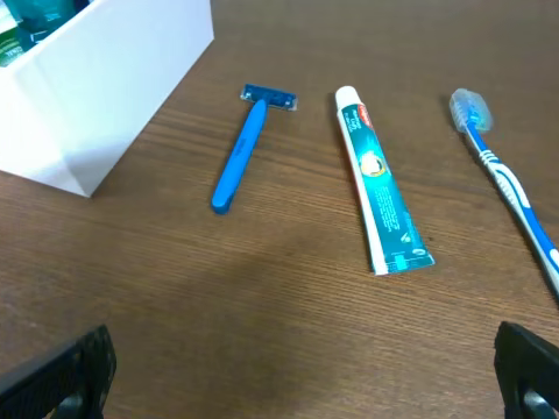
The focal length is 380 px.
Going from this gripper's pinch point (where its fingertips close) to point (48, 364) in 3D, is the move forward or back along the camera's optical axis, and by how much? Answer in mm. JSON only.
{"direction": "back", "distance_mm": 21}

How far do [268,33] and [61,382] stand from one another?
34.5cm

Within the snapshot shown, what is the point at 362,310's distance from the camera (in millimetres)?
204

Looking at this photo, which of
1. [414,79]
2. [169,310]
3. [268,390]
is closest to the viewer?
[268,390]

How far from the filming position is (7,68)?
16.6 cm

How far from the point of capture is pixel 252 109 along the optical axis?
0.898ft

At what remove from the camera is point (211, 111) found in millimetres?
290

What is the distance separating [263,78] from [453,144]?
0.527ft

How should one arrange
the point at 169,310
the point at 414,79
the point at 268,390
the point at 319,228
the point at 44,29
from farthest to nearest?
the point at 414,79
the point at 44,29
the point at 319,228
the point at 169,310
the point at 268,390

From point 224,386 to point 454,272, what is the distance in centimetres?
14.2

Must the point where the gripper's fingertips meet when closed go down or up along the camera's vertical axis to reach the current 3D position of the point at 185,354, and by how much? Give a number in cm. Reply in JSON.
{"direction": "down", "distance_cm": 3.7}

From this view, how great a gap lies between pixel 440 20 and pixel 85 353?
16.92 inches

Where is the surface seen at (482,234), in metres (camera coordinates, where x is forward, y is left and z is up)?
(0.233, -0.129, -0.016)

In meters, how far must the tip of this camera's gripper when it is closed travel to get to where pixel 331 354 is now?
0.10

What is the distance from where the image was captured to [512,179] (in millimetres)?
247

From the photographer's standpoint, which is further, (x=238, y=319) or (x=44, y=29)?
(x=44, y=29)

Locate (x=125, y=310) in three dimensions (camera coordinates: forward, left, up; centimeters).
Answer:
(20.1, 8.1, -5.3)

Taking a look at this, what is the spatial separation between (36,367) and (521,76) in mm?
401

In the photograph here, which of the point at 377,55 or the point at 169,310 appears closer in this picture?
the point at 169,310

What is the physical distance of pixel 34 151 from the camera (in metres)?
0.21

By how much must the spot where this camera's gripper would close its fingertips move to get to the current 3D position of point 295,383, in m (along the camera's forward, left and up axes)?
(0.087, -0.004, -0.049)

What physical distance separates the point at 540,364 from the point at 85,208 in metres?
0.24

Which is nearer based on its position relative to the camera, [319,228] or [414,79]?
[319,228]

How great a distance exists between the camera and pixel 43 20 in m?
0.27

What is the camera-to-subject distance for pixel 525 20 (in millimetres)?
391

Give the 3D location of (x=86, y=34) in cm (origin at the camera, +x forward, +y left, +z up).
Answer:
(19.5, 9.8, 8.9)

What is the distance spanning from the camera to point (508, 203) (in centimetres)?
24.7
